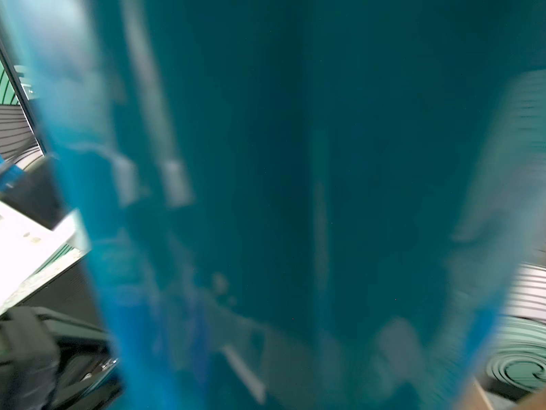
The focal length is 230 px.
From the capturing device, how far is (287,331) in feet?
0.239

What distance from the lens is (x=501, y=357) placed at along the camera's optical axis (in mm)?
424

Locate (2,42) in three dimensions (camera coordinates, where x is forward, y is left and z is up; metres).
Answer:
(0.391, 0.488, 0.273)

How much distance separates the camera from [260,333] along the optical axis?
0.074 m

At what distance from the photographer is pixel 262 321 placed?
7.3cm

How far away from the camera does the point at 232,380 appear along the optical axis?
80 mm

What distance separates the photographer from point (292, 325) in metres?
0.072

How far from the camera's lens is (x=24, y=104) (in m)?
0.455

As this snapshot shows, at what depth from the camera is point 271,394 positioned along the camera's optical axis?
0.114 meters

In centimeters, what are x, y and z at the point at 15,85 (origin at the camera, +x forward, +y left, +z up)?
(42.9, 51.0, 21.9)

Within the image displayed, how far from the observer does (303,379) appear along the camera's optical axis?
0.078 meters
